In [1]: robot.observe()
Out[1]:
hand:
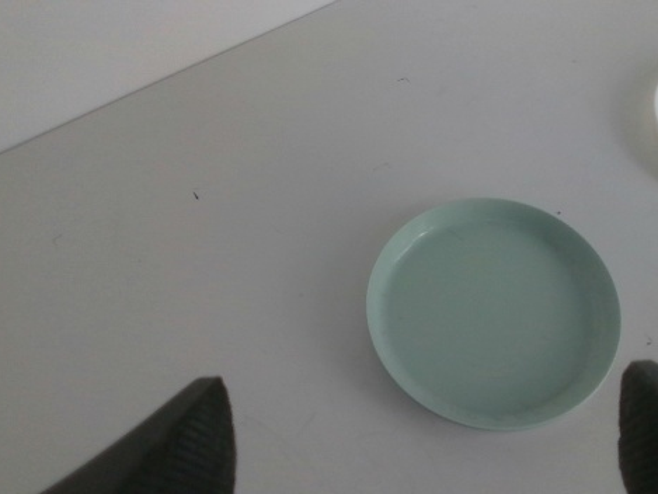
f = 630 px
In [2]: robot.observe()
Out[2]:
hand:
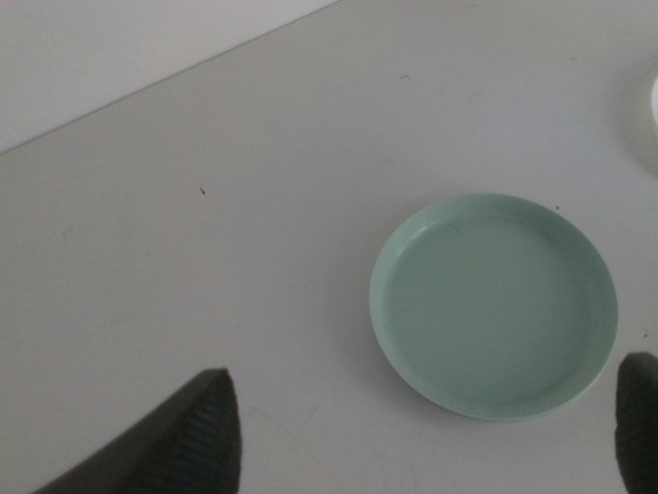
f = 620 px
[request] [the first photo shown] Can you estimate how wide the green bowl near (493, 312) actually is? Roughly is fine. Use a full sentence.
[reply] The width across the green bowl near (493, 312) works out to 19 cm.
